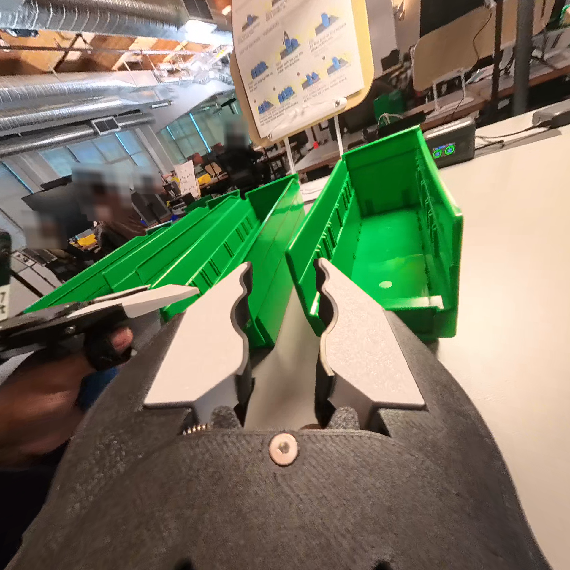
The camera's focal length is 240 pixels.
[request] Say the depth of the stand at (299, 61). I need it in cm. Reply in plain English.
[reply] Roughly 54.0 cm from the viewpoint.
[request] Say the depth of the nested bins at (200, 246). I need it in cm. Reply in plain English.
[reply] Roughly 29.9 cm from the viewpoint.
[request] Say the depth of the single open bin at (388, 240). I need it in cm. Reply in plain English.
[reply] Roughly 31.6 cm from the viewpoint.
